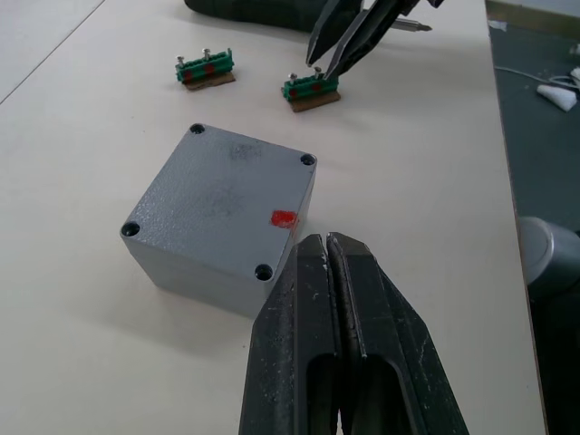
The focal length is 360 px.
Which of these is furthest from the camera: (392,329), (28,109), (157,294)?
(28,109)

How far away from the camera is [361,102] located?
0.967ft

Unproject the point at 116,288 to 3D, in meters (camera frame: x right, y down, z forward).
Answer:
(-0.097, 0.040, 0.197)

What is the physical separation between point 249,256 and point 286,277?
0.257 feet

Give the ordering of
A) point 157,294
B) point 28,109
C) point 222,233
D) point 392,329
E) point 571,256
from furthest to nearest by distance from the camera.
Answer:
1. point 571,256
2. point 28,109
3. point 157,294
4. point 222,233
5. point 392,329

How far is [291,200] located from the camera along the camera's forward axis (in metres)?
0.17

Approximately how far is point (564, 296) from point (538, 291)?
0.81 inches

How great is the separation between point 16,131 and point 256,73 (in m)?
0.19

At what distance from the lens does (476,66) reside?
0.33 metres

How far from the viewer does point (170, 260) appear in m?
0.16

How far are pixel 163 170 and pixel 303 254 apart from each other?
12.0 centimetres

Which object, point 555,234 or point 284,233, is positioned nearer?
point 284,233

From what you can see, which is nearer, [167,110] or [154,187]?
[154,187]

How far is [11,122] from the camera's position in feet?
0.86

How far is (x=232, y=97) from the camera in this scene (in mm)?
291

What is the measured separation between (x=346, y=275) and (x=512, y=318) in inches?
7.04

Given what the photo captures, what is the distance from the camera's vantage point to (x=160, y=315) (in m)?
0.19

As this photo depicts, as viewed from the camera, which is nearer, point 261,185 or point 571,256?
point 261,185

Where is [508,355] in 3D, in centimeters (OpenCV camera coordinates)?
(11.8, 7.5, 19.0)

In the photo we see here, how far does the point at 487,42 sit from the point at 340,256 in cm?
38.6

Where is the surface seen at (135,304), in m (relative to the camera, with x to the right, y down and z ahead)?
(-0.084, 0.047, 0.192)

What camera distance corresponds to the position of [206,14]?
0.34 m

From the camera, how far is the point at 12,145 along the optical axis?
9.85 inches
